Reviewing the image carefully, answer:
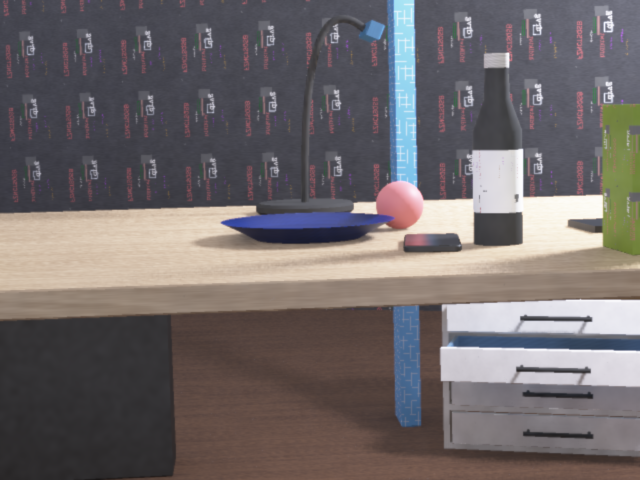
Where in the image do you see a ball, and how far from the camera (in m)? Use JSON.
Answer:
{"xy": [400, 204], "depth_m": 1.686}

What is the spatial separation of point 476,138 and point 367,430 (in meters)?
1.749

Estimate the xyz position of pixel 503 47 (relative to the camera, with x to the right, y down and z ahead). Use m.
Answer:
(0.712, -0.747, 4.766)

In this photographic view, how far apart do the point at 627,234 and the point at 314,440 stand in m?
1.782

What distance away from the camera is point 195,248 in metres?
1.541

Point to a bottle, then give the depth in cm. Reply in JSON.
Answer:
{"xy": [497, 161], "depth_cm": 147.0}

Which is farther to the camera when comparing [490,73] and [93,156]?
[93,156]

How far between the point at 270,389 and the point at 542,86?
1.833 meters

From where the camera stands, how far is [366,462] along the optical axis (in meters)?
2.839

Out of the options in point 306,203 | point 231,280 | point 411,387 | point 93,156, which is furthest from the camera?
point 93,156

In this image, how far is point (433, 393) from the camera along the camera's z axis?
3510 mm

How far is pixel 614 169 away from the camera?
4.598 ft

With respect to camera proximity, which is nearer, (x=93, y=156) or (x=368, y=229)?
(x=368, y=229)

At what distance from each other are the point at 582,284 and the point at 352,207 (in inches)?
31.91

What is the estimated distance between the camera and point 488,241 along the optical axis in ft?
4.868

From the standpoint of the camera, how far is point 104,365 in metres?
2.727

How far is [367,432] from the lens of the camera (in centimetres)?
310.3

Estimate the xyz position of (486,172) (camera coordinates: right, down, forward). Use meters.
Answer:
(0.200, -0.081, 1.476)

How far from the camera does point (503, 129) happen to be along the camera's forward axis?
1466 millimetres
